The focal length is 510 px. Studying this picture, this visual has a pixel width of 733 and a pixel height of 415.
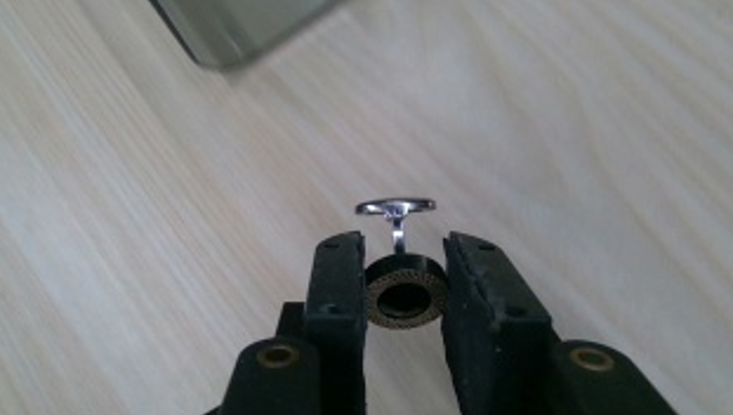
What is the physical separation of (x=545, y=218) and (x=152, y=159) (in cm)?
11.8

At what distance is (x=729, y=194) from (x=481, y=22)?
88 millimetres

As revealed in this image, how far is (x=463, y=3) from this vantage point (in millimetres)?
167

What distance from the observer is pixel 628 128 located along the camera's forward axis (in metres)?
0.155

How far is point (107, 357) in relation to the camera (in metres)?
0.140

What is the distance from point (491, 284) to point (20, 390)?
0.137 meters

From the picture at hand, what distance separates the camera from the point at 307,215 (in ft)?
0.491

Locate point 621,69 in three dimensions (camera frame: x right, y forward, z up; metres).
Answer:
(0.077, 0.160, 0.042)

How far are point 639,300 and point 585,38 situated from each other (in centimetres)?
8.1

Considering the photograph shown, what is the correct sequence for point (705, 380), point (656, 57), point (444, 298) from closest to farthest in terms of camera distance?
1. point (444, 298)
2. point (705, 380)
3. point (656, 57)

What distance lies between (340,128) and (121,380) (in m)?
0.096

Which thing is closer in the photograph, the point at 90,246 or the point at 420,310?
the point at 420,310

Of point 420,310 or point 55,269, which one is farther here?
point 55,269

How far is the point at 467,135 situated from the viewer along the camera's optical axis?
0.155 metres

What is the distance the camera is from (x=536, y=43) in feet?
0.533

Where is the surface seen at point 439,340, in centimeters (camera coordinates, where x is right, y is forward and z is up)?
(2.0, 14.0, -3.7)

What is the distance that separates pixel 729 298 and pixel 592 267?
3.7 cm

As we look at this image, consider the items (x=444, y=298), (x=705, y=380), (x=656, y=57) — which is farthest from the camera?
(x=656, y=57)

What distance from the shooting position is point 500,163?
0.501 feet

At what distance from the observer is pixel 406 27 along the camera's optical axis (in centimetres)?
16.5

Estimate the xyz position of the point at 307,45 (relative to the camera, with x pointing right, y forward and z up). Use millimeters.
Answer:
(-19, 164, 51)

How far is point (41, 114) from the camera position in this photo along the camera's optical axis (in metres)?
0.160

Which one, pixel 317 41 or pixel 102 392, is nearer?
pixel 102 392
